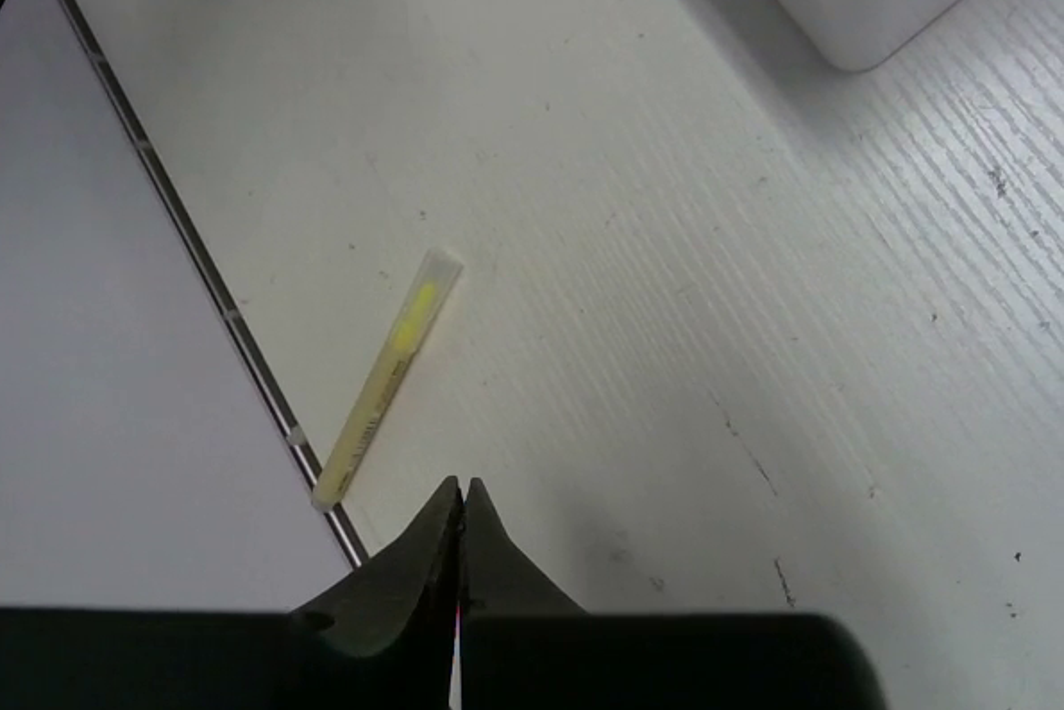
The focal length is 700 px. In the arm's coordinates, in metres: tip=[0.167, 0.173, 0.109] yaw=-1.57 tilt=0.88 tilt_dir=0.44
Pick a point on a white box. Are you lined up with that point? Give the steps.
White box: at (859, 20)
Where the gripper would land if it went straight down: (610, 437)
Gap right in the picture ≈ 0.069 m
Gap up in the picture ≈ 0.117 m
Picture right, in the arm's axes = (cos(yaw), sin(yaw)) = (cos(-1.57), sin(-1.57)) = (0.001, -1.000)
Picture up, in the arm's axes = (-sin(yaw), cos(yaw)) = (1.000, 0.001)
Move = gap right * picture right + gap up * picture up = 0.069 * (0.001, -1.000) + 0.117 * (1.000, 0.001) = (0.117, -0.069) m
Target = tip + move = (0.167, 0.173) + (0.117, -0.069) = (0.284, 0.104) m
Distance to move = sqrt(0.117^2 + (-0.069)^2) = 0.136 m
Lined up (within 0.02 m)? 0.136 >= 0.02, so no
